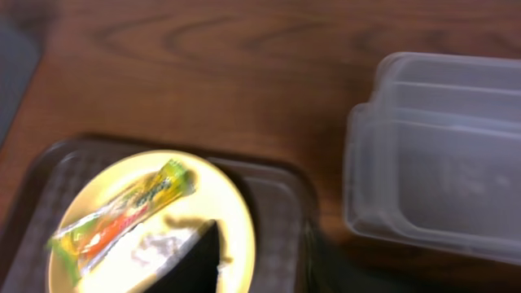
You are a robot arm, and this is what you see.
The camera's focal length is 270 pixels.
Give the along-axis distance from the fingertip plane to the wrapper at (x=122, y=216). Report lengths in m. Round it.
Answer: 0.13 meters
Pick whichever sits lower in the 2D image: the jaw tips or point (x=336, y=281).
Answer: point (x=336, y=281)
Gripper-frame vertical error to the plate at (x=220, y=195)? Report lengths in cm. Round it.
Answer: down 8 centimeters
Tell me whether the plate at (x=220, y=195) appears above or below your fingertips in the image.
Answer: above
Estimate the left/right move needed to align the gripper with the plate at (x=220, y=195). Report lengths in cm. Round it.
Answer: left 4 centimeters
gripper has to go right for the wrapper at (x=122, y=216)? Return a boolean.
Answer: false
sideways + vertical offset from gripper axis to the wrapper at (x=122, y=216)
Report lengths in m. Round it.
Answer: left 0.13 meters, then down 0.10 meters
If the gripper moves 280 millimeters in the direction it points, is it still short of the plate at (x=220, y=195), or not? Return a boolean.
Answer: false
